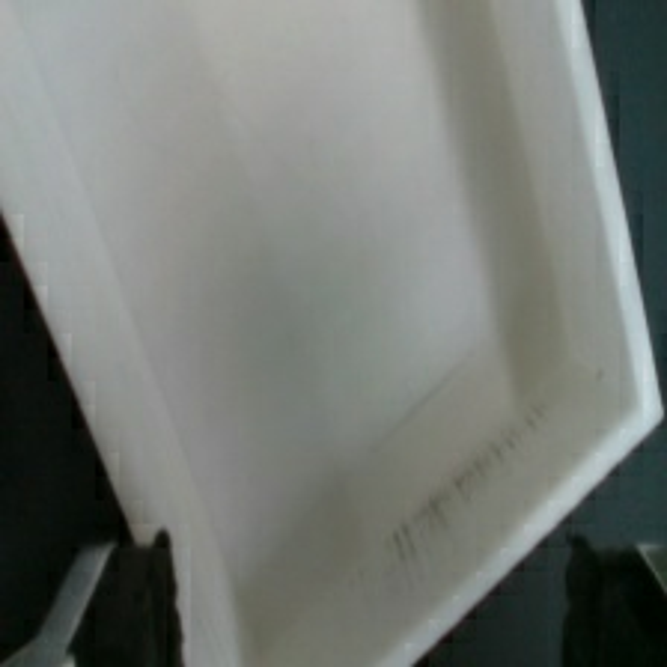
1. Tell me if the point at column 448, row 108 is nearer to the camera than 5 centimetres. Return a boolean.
false
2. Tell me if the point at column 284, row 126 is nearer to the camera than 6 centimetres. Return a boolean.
false
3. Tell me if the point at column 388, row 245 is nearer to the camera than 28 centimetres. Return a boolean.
true
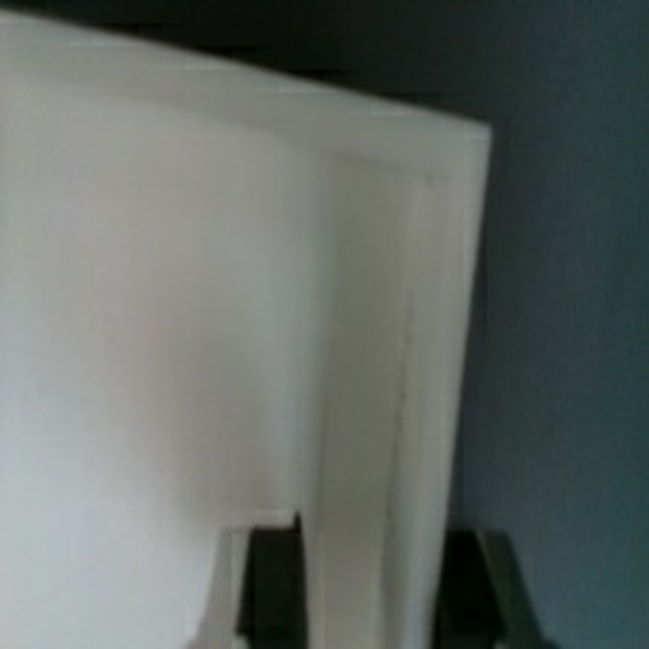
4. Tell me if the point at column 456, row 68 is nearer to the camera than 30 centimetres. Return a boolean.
true
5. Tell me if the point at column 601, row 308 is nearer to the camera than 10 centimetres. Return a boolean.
false
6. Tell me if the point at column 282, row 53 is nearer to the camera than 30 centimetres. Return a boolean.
true
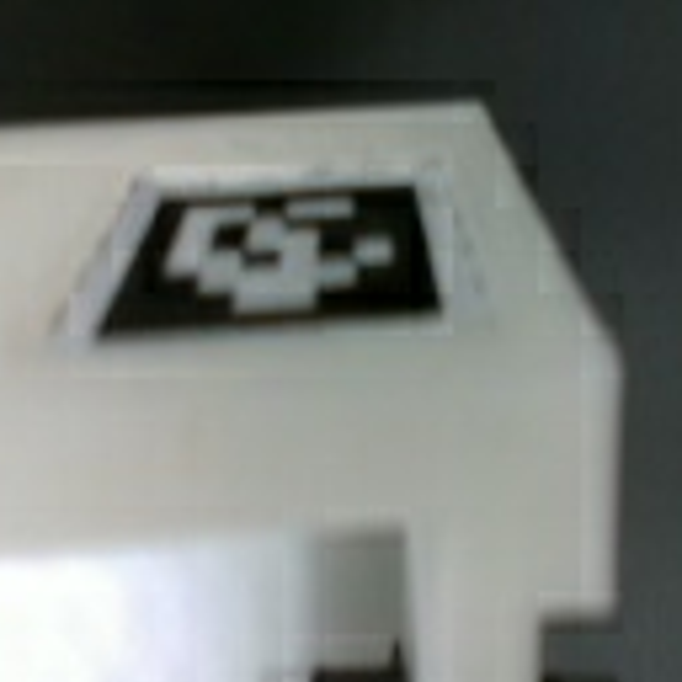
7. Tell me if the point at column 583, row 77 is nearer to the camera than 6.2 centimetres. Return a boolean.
false
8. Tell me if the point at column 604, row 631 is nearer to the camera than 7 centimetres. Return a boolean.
false
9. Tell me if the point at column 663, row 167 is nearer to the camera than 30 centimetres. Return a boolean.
true
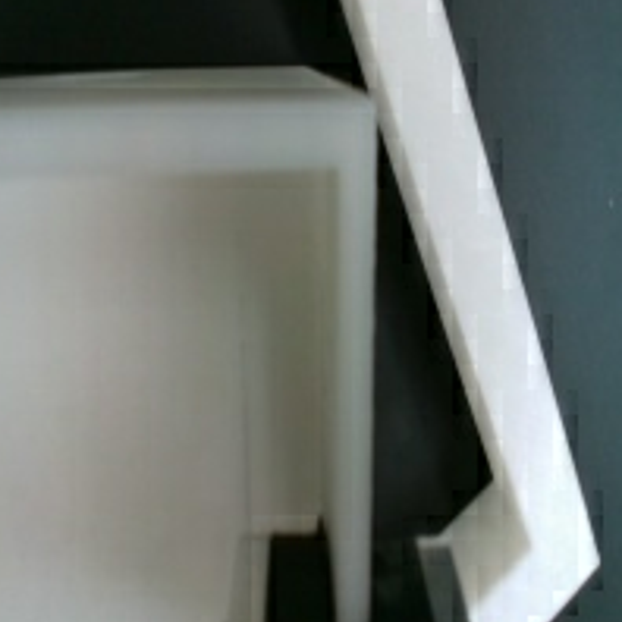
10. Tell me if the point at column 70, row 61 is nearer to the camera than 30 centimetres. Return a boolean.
true
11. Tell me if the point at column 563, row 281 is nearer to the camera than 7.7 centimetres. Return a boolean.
false
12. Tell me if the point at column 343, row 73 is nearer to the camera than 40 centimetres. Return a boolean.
true
